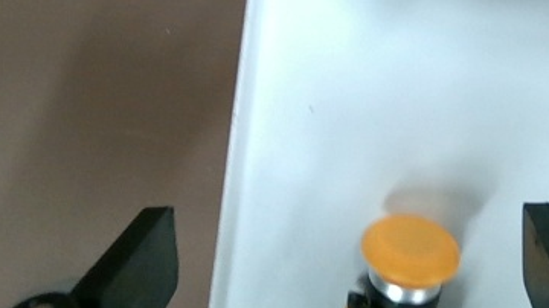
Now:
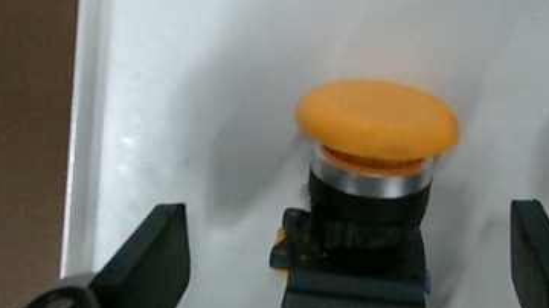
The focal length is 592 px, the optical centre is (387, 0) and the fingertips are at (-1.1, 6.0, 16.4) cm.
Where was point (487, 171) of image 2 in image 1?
[477, 275]
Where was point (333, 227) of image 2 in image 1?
out of view
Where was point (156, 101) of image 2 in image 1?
[268, 221]
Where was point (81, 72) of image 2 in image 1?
[225, 206]
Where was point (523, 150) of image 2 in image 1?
[502, 262]
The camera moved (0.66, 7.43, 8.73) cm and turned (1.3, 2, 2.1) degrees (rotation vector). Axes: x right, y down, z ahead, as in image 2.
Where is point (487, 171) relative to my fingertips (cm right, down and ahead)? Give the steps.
In image 1: (477, 275)
Lens distortion: small
Corrected for the turn = (477, 275) rotated by (-1.3, -2, -2.1) degrees = (467, 287)
Shift in y = 287 - 171 = 116 px
Pixels from centre = 287 - 0 = 287 px
Depth = (focal length × move down - pixels from centre × move ahead) / shift = (592 × 7.43 - 287 × 8.73) / 116 = (4398.56 - 2505.51) / 116 = 1893.05 / 116 = 16.3 cm
Right of the camera = (x - centre x) × depth / focal length = (487 - 387) × 16.3 / 592 = 2.8 cm
Down from the camera = (y - centre y) × depth / focal length = (171 - 0) × 16.3 / 592 = 4.7 cm
From the fingertips = (right, down, depth) - fingertips = (2.8, 4.7, 16.3) - (-1.1, 6.0, 16.4) = (3.9, -1.3, -0.1) cm
Between the fingers? maybe
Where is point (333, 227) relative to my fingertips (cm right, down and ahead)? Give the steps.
In image 1: out of view, so can't triangulate
Depth by eye ≈ 13.7 cm
Right of the camera = (x - centre x) × depth / focal length = (333 - 387) × 13.7 / 592 = -1.2 cm
Down from the camera = (y - centre y) × depth / focal length = (227 - 0) × 13.7 / 592 = 5.3 cm
From the fingertips = (right, down, depth) - fingertips = (-1.2, 5.3, 13.7) - (-1.1, 6.0, 16.4) = (-0.1, -0.7, -2.7) cm
Between the fingers? maybe
